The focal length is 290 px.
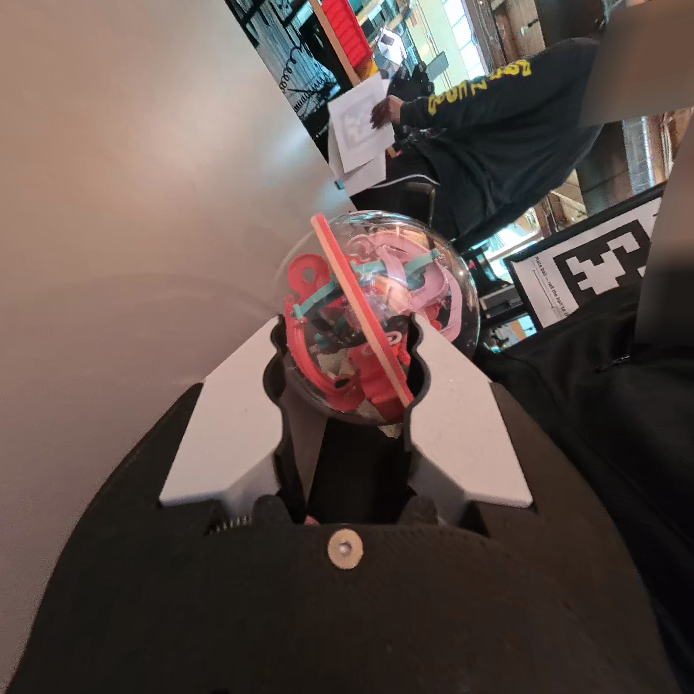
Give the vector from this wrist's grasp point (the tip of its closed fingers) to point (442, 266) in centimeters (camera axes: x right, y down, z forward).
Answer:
(5.6, -3.2, 1.9)

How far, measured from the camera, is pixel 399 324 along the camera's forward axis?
149mm

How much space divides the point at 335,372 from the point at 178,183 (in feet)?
0.679

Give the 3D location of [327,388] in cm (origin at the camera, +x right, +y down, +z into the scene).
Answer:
(-1.0, 2.2, 15.4)

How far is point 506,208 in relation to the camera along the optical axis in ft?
4.028

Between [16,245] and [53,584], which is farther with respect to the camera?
[16,245]

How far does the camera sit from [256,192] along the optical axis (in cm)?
32.7

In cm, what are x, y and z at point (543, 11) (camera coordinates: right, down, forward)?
(191.9, -328.1, 284.4)

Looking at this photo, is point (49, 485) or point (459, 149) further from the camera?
point (459, 149)

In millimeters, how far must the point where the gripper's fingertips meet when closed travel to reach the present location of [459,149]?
1193

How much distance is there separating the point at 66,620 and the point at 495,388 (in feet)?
0.336

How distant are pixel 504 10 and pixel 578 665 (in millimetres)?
7564

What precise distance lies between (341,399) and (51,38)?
0.978 ft

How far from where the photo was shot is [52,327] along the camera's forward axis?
12.9 centimetres

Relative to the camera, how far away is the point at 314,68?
12.588 feet

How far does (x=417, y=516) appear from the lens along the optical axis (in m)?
0.057

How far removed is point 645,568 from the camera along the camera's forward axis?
7.11 inches

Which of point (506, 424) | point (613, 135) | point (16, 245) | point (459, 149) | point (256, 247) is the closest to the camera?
point (506, 424)

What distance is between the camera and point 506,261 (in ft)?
2.324

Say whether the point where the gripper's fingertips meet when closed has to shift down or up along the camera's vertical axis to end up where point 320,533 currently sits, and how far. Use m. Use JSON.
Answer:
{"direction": "down", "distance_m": 0.048}

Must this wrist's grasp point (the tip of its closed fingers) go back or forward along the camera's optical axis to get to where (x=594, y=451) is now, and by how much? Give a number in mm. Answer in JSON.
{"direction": "forward", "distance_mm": 78}

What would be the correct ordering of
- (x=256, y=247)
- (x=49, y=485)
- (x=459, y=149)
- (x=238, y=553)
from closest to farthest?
(x=238, y=553)
(x=49, y=485)
(x=256, y=247)
(x=459, y=149)

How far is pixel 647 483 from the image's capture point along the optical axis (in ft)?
0.647

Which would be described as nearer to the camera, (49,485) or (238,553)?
(238,553)

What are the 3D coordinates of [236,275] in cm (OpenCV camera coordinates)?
(-9.2, -6.0, 24.3)

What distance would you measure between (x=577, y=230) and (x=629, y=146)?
377.6 cm

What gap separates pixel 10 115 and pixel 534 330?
3.963 metres
